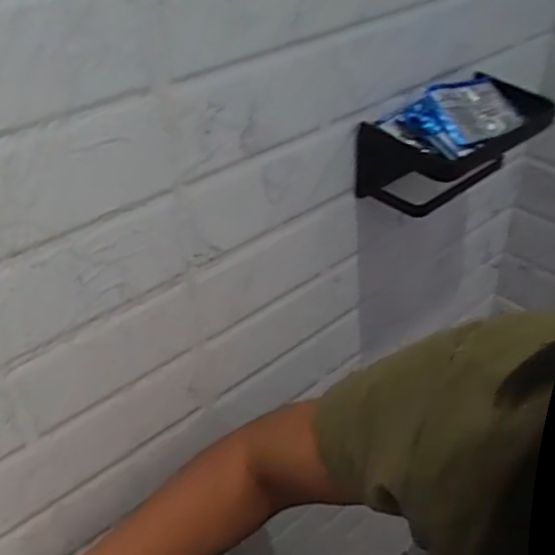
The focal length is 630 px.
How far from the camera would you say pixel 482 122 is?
0.545 metres

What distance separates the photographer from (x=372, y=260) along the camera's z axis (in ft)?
2.214

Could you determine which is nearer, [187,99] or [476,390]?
[476,390]

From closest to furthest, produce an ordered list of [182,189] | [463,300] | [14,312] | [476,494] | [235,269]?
[476,494]
[14,312]
[182,189]
[235,269]
[463,300]

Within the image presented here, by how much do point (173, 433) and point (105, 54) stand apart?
0.340 m

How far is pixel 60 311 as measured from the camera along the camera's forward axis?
0.425 m

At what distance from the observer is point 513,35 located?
2.143 feet

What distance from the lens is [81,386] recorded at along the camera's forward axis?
46.9 cm

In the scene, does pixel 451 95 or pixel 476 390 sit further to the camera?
pixel 451 95

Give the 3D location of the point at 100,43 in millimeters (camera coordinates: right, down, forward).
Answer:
(-103, -136, 363)

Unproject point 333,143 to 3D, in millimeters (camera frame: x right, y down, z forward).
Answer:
(49, -117, 548)

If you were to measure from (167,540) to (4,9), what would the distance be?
377mm

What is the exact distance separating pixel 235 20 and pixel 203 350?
0.868 ft

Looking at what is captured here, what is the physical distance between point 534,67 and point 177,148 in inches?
18.03

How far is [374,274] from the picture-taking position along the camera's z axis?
2.276 feet

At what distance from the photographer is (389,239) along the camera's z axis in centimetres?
68.1

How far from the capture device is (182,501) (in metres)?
0.480

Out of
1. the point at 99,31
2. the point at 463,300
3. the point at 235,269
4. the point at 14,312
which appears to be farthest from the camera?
the point at 463,300

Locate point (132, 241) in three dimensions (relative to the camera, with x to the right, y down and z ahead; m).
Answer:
(-0.103, -0.026, 0.444)

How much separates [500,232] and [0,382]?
662mm

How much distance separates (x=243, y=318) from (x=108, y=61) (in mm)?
263

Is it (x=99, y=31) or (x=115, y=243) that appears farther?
(x=115, y=243)

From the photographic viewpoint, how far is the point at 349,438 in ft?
1.269
